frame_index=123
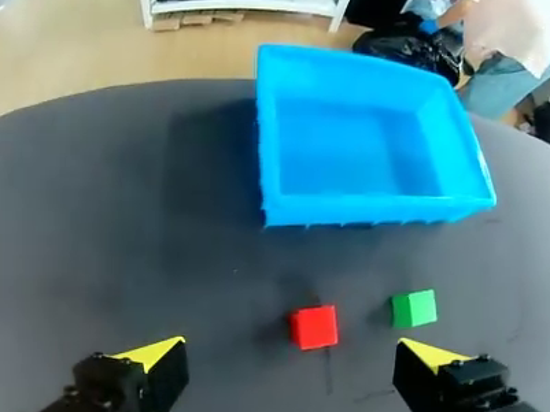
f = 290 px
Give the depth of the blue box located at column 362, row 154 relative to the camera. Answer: About 29.6 centimeters from the camera.
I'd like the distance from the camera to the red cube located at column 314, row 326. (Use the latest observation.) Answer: It's roughly 20.2 centimeters from the lens.
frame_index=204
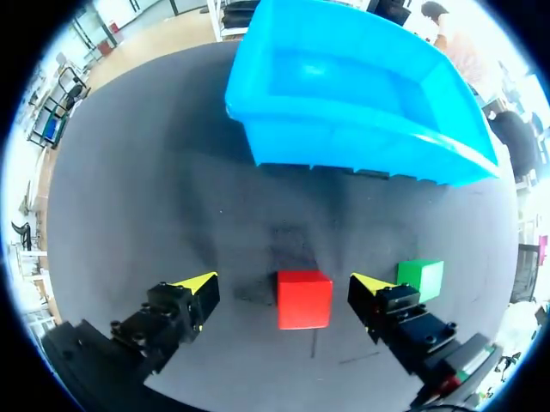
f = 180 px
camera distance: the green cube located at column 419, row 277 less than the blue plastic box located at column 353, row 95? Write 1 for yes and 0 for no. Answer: 1
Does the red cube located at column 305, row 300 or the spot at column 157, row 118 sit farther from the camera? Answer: Looks like the spot at column 157, row 118.
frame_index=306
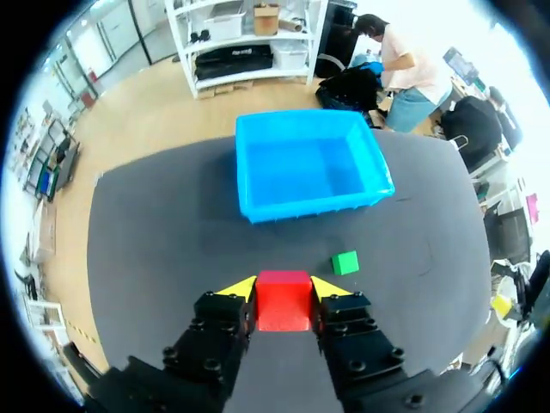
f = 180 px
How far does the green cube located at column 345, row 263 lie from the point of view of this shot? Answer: Its depth is about 24.3 centimeters.
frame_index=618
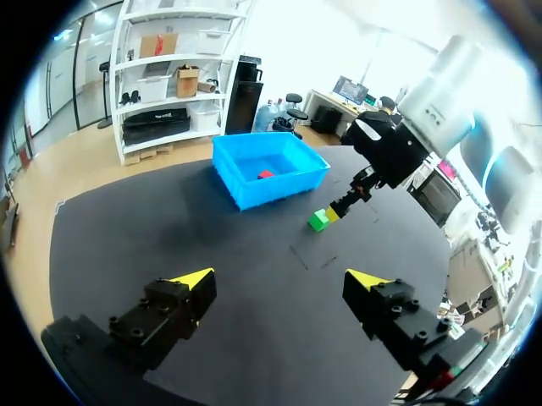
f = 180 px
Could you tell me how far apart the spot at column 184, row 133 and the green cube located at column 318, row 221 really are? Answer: Looks like 170.5 centimeters.
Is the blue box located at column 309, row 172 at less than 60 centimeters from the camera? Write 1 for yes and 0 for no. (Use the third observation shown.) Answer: 1
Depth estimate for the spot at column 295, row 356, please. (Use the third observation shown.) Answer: Roughly 21.9 centimeters from the viewpoint.
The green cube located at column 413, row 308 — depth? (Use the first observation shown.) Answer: The camera is 21.5 centimeters from the green cube located at column 413, row 308.
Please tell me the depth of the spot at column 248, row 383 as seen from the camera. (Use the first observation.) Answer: Somewhere near 20.4 centimeters.
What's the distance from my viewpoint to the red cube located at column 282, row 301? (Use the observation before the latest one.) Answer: Around 9.4 centimeters.
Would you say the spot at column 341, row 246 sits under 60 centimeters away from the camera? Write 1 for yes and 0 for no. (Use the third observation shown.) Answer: 1
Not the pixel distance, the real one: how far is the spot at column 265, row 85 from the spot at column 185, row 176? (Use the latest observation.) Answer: roughly 215.5 centimeters
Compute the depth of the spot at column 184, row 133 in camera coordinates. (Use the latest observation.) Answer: 147.7 centimeters or so.
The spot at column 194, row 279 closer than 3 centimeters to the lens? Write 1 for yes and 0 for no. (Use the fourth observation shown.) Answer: 0
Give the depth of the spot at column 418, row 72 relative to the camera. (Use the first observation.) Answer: Roughly 27.1 centimeters.
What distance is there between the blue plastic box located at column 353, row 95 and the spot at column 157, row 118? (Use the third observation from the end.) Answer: Somewhere around 18.9 centimeters.
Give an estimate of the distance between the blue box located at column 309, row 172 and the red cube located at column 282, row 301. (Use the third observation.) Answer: I get 25.3 centimeters.
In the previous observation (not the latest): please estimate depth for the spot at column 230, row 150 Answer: It's about 32.7 centimeters away.
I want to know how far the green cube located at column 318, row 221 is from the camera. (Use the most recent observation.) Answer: Its depth is about 33.5 centimeters.
